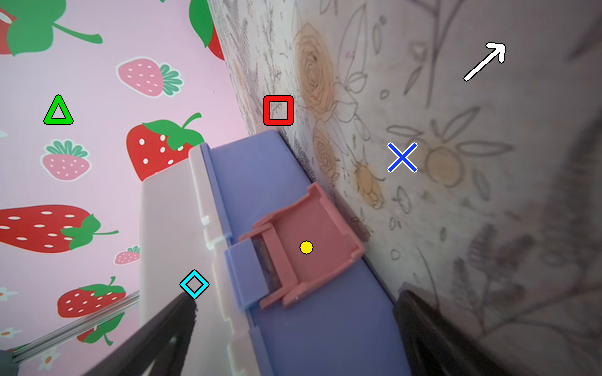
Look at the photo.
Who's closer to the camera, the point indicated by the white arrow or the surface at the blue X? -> The point indicated by the white arrow.
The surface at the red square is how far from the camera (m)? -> ~0.178 m.
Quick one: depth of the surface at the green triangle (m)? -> ~0.365 m.
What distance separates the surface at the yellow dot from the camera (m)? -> ~0.122 m.
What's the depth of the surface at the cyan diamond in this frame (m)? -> ~0.119 m.
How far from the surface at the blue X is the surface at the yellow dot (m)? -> ~0.075 m.
